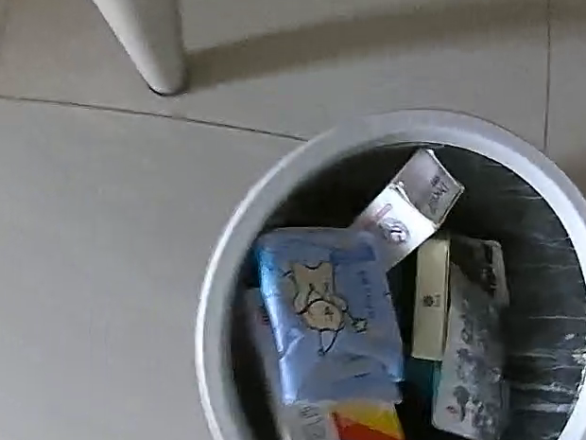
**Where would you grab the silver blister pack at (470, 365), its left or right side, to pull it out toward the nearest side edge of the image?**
right

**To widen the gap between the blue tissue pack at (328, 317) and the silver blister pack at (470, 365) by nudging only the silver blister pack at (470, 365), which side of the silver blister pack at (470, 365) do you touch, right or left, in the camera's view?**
left

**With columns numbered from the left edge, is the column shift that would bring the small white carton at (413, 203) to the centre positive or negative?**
negative

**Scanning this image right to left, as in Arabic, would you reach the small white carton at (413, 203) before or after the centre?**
before

